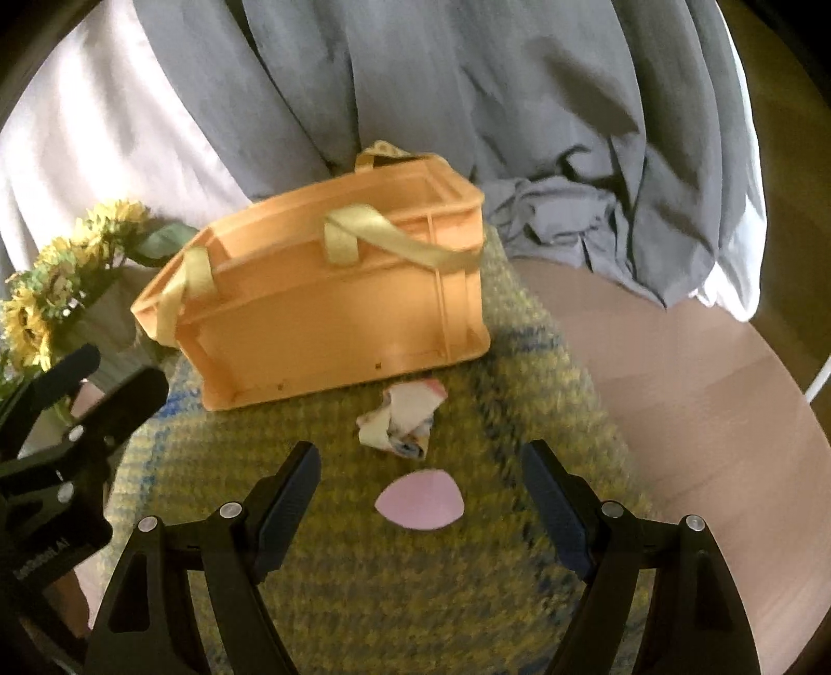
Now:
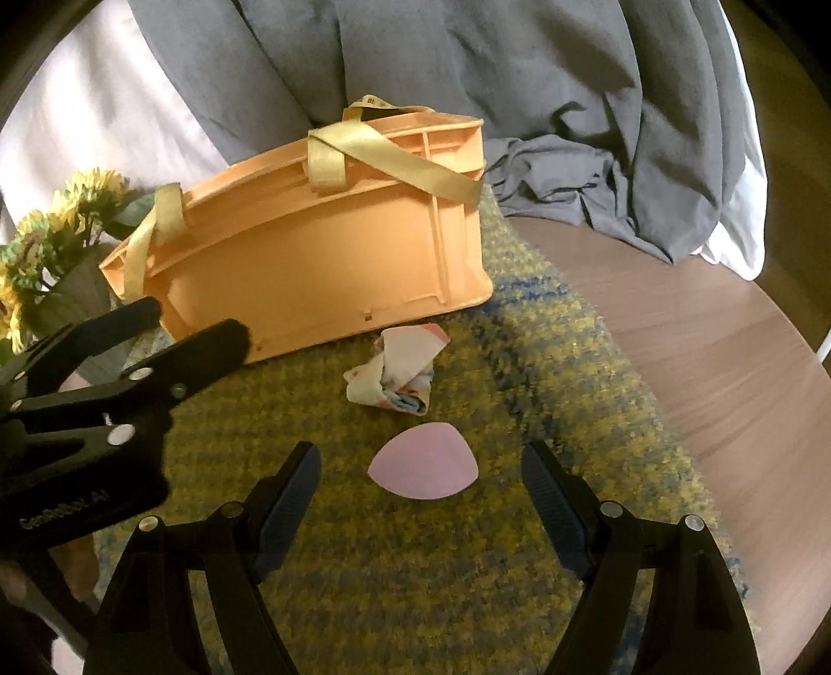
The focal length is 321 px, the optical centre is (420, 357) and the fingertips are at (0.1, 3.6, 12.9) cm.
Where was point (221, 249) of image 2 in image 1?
[247, 307]
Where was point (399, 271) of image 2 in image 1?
[406, 329]
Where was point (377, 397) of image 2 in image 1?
[384, 445]
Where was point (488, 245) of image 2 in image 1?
[491, 292]
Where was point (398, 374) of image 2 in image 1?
[402, 424]
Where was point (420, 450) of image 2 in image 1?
[418, 490]
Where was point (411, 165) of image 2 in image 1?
[416, 247]
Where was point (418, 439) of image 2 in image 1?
[417, 481]
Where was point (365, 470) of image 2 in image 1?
[372, 503]
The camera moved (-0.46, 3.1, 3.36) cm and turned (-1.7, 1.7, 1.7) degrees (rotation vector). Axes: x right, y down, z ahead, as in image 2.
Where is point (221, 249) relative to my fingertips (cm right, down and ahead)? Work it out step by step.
Same point in image 1: (247, 307)
Lens distortion: too large to triangulate
Estimated depth: about 17.2 cm
Right of the camera: about -13.0 cm
Down from the camera: about -7.0 cm
From the fingertips = (right, down, depth) - fingertips = (-13.0, -7.0, 17.2) - (0.1, 3.6, 12.9) = (-13.1, -10.6, 4.3) cm
Is that point where the fingertips would close? no
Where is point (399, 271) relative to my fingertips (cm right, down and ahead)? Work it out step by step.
Same point in image 1: (406, 329)
Lens distortion: small
With the camera's turn undone = (406, 329) rotated by (1.7, -1.7, -1.7) degrees = (395, 320)
Shift in y = 320 - 271 = 49 px
Pixels from centre = 320 - 357 = -37 px
Depth = (focal length * move down - pixels from centre * move ahead) / shift = (321 * 3.1 - (-37) * 3.36) / 49 = (995.1 - (-124.32)) / 49 = 1119.42 / 49 = 22.8 cm
Right of the camera = (x - centre x) * depth / focal length = (399 - 420) * 22.8 / 321 = -1.5 cm
Down from the camera = (y - centre y) * depth / focal length = (271 - 357) * 22.8 / 321 = -6.1 cm
From the fingertips = (right, down, depth) - fingertips = (-1.5, -6.1, 22.8) - (0.1, 3.6, 12.9) = (-1.6, -9.7, 9.9) cm
Is that point where the fingertips would close? no
